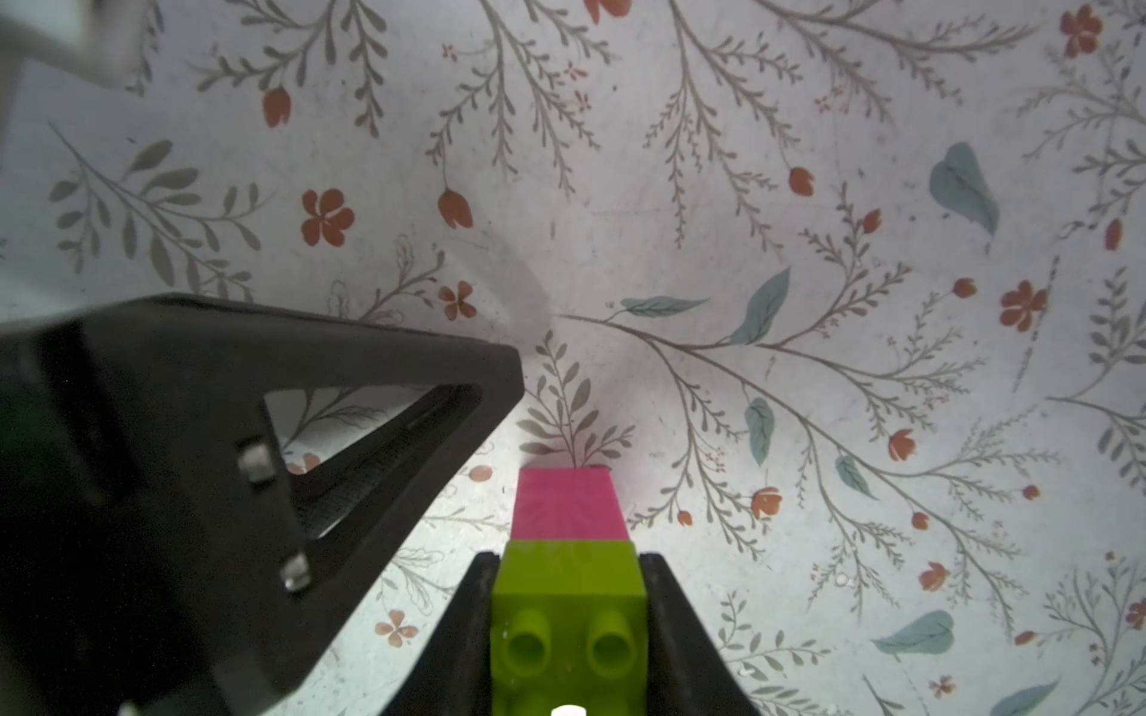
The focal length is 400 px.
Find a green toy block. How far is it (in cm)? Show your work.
Position in the image: (570, 598)
Opposite edges: (490, 628), (646, 628)
Apparent span = 646 - 490 = 156 px
Real span ≈ 2.8 cm
Distance from the camera = focal length × real span / apparent span = 400 × 2.8 / 156 = 7.2 cm
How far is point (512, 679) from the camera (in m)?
0.07
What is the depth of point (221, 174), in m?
0.12
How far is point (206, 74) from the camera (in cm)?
11.5
